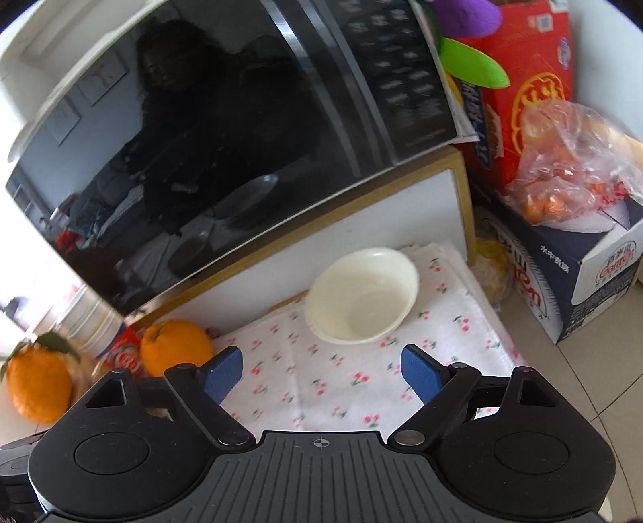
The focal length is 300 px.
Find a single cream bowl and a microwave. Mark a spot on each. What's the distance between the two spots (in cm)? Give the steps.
Single cream bowl: at (361, 296), depth ≈ 33.3 cm
Microwave: at (225, 133), depth ≈ 22.2 cm
Gap in the image plane ≈ 18.9 cm
Depth gap = 33.3 − 22.2 = 11.1 cm
Distance = √(gap in the image plane² + depth gap²) = √(18.9² + 11.1²) = 21.9 cm
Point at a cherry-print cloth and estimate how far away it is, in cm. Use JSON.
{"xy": [321, 386], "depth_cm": 28.1}
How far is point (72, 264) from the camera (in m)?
0.255
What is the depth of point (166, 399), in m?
0.072
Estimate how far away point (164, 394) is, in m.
0.073
